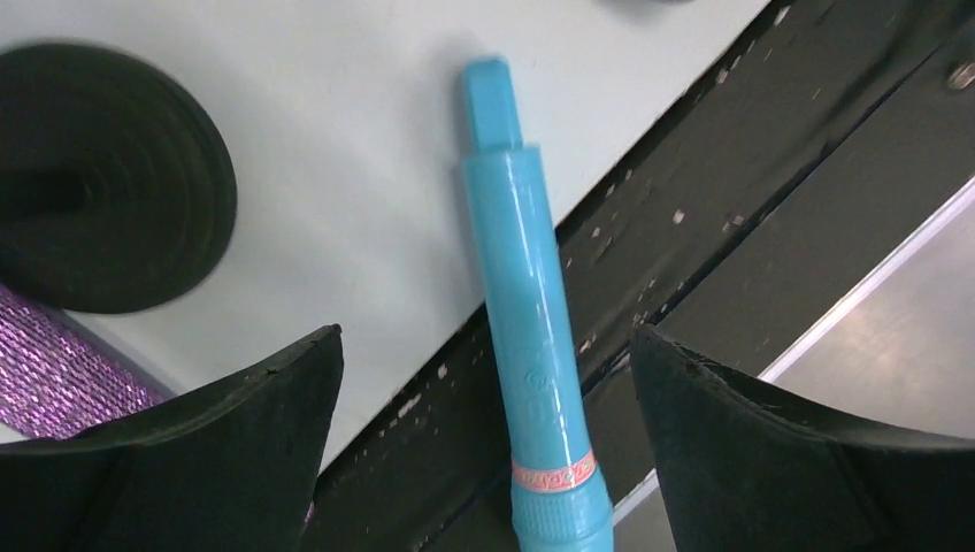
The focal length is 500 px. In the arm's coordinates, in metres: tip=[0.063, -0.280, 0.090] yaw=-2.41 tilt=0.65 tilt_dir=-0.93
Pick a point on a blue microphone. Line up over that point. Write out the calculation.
Blue microphone: pixel (535, 334)
Where the gripper would land: (475, 280)
Gap right in the image ≈ 0.021 m
Gap up in the image ≈ -0.014 m
Image right, in the arm's axes = (cos(yaw), sin(yaw)) = (cos(-2.41), sin(-2.41)) = (-0.744, -0.668)
Image up, in the arm's axes = (-sin(yaw), cos(yaw)) = (0.668, -0.744)
Move = gap right × image right + gap up × image up = 0.021 × (-0.744, -0.668) + (-0.014) × (0.668, -0.744) = (-0.025, -0.004) m
Goal = tip + move = (0.063, -0.280) + (-0.025, -0.004) = (0.038, -0.284) m
Distance to move = √((-0.025)² + (-0.004)²) = 0.025 m
Lined up to begin with (within 0.02 m)? 0.025 ≥ 0.02, so no
